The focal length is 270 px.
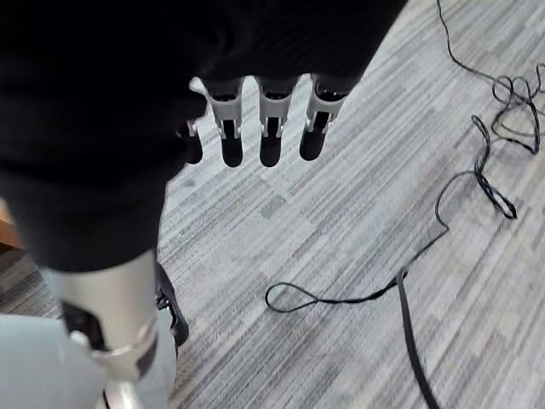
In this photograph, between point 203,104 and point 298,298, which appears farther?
point 298,298

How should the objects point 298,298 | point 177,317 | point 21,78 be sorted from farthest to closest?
point 298,298, point 177,317, point 21,78

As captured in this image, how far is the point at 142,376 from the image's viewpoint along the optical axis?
0.104m

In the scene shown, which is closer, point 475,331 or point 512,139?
point 475,331

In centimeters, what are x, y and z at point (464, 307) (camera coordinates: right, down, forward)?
(46.6, 20.6, 63.0)

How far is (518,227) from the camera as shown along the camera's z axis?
2.386 feet

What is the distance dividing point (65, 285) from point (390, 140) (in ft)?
2.824

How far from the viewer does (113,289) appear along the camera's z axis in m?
0.079

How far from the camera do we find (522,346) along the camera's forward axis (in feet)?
2.013

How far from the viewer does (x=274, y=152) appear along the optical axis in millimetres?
184

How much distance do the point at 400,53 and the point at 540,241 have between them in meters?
0.725

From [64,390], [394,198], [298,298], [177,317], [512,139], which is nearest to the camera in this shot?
[64,390]

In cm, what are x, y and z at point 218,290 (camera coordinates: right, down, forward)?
(-10.5, 15.6, 58.2)

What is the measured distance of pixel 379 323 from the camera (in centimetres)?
59.6

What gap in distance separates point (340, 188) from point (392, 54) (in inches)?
22.90

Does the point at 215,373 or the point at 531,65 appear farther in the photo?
the point at 531,65

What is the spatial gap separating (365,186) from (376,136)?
0.174 meters

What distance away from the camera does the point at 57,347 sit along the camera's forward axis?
9.14 inches

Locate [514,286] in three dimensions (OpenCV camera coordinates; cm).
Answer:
(61.9, 16.7, 66.4)

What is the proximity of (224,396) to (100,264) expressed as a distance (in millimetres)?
555

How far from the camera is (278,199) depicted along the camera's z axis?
26.56 inches

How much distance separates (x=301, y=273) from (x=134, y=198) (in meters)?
0.574

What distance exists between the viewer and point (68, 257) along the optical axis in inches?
2.77
